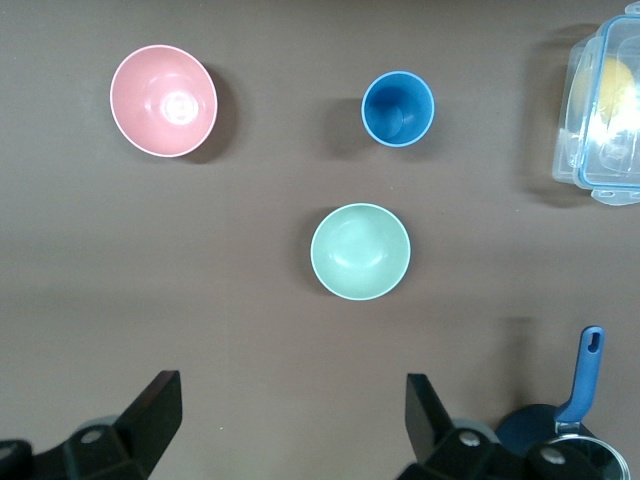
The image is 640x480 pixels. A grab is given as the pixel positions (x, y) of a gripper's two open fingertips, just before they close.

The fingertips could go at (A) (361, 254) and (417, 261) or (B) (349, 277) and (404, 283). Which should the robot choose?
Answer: A

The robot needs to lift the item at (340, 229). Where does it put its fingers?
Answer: [[358, 247], [400, 289]]

